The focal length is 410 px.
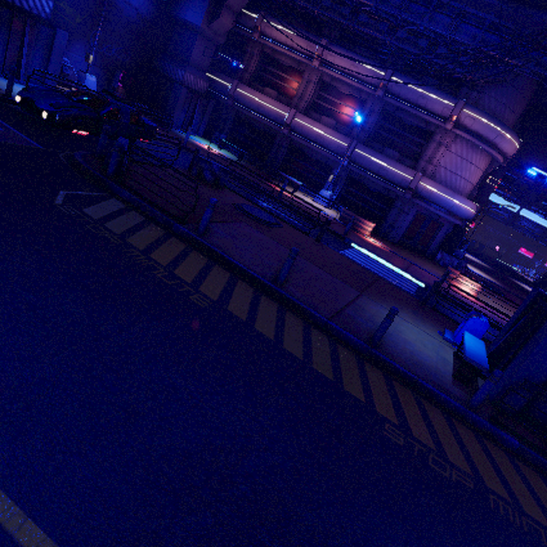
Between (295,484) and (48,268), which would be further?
(48,268)

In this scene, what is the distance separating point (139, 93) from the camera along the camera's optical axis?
97.6 ft

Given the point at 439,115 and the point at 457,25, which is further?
the point at 439,115

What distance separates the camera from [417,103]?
86.3ft

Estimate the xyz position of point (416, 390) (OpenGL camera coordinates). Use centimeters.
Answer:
(330, -272, -926)

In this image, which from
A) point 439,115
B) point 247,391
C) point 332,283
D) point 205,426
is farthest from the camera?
point 439,115

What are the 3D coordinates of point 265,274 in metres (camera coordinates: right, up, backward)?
(-0.20, -0.07, -11.14)

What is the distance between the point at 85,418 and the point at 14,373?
1014 mm

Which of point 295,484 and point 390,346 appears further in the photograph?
point 390,346

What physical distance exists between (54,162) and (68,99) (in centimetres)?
415

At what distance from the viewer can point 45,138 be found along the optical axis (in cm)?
1409

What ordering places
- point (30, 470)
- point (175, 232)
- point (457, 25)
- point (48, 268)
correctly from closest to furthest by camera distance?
point (30, 470) < point (48, 268) < point (175, 232) < point (457, 25)

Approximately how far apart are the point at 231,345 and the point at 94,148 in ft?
38.5

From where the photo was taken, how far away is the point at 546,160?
30.9m

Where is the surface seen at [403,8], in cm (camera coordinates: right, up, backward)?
(596, 1203, -1948)

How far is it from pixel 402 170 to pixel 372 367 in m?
20.6

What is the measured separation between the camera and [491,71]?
73.6 ft

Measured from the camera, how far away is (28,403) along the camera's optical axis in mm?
4537

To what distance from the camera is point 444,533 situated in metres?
5.49

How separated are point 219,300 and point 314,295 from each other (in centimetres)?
339

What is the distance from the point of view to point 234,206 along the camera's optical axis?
54.4 ft

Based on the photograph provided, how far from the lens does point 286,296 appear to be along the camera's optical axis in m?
10.4

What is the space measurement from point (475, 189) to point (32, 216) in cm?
2779
